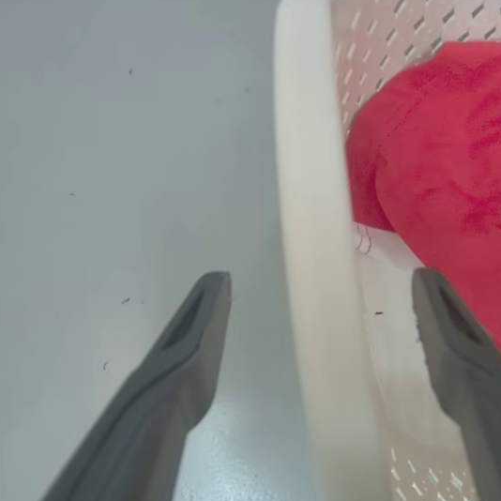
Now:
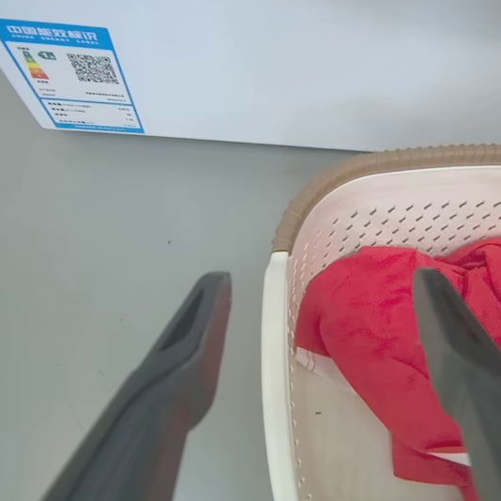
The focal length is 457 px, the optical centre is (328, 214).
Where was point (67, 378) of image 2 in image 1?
[9, 284]
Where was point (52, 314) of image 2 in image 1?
out of view
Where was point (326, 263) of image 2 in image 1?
[384, 76]
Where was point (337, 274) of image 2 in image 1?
[401, 97]
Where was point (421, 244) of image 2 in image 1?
out of view
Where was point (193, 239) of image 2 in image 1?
[166, 67]
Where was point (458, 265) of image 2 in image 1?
out of view
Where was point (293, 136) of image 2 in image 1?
out of view
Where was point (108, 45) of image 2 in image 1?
out of view
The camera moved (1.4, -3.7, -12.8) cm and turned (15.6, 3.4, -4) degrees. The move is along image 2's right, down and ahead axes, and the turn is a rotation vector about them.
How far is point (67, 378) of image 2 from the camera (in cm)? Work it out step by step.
Same point in image 1: (9, 284)
Lens distortion: small
Corrected for the turn = (9, 284) rotated by (-15.6, -3.4, 4) degrees = (-71, 400)
Shift in x = -71 - 67 = -138 px
Pixels from centre = -71 - 328 = -399 px
Depth = (focal length * move right - pixels from centre * move ahead) / shift = (457 * 1.4 - (-399) * (-12.8)) / (-138) = (639.8 - 5107.2) / (-138) = -4467.4 / (-138) = 32.4 cm
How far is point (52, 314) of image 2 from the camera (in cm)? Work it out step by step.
Same point in image 1: out of view, so can't triangulate
Depth: about 33.8 cm
